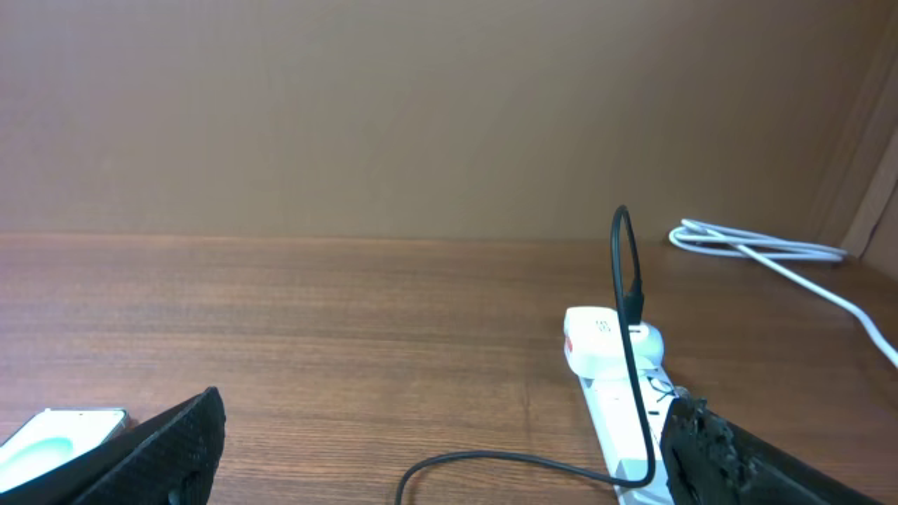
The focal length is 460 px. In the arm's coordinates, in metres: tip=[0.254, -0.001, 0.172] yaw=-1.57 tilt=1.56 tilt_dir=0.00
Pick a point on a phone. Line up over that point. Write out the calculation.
Phone: pixel (56, 438)
Going straight down, the gripper lands: below the image
Error right in the image: about -0.266 m
Error up in the image: about 0.153 m
Image right, in the arm's axes = (cos(yaw), sin(yaw)) = (cos(-1.57), sin(-1.57)) = (0.001, -1.000)
Image up, in the arm's axes = (-sin(yaw), cos(yaw)) = (1.000, 0.001)
Move = error right * image right + error up * image up = -0.266 * (0.001, -1.000) + 0.153 * (1.000, 0.001) = (0.153, 0.266) m
Target = tip + move = (0.254, -0.001) + (0.153, 0.266) = (0.407, 0.265) m
Length of the move = sqrt(0.153^2 + 0.266^2) = 0.307 m
Already lined up (within 0.02 m)? 0.307 >= 0.02, so no
